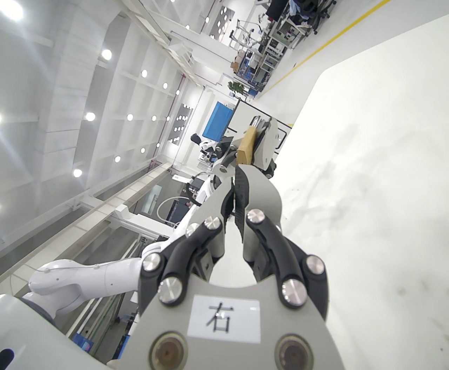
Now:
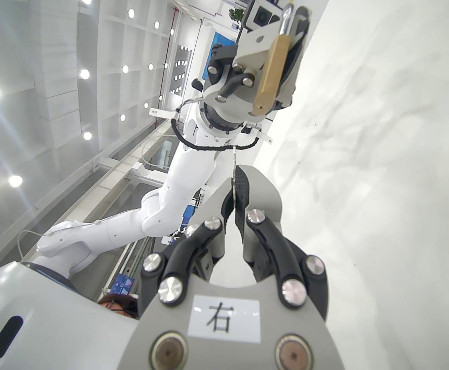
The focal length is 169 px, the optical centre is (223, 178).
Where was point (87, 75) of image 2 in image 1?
[92, 118]
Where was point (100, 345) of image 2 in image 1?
out of view
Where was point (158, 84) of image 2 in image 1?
[158, 133]
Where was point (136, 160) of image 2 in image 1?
[122, 202]
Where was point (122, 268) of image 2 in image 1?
[81, 328]
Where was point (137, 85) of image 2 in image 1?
[137, 132]
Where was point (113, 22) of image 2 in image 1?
[126, 79]
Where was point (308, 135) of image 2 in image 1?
[293, 198]
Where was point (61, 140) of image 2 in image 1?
[50, 173]
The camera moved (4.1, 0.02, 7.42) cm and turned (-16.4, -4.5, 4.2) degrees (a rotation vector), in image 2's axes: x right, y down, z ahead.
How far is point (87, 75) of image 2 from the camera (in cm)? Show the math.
Match in image 1: (92, 118)
Lens distortion: too large to triangulate
Depth ~ 339.3 cm
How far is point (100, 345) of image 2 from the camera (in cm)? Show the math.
Match in image 1: out of view, so can't triangulate
Depth ~ 27.1 cm
